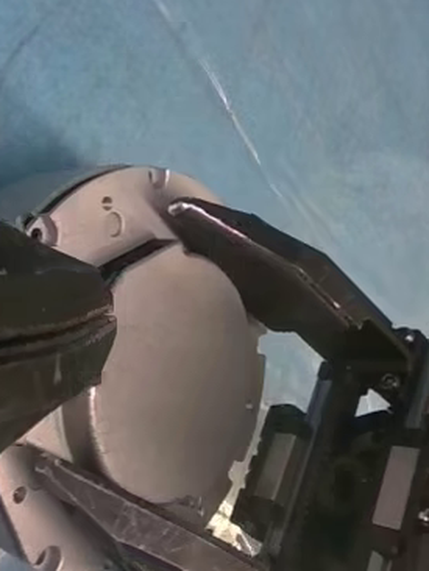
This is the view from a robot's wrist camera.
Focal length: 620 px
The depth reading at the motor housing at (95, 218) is 12.4 cm.
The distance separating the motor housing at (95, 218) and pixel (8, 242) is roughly 5.7 cm.
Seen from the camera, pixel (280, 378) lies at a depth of 26.2 cm.
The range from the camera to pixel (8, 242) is 6.7 cm.
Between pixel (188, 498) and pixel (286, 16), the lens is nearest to pixel (188, 498).
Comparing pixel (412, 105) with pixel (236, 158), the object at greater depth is pixel (412, 105).
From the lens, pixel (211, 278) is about 14.3 cm away.
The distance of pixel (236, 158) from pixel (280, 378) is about 9.5 cm.
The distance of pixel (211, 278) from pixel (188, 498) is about 4.9 cm.
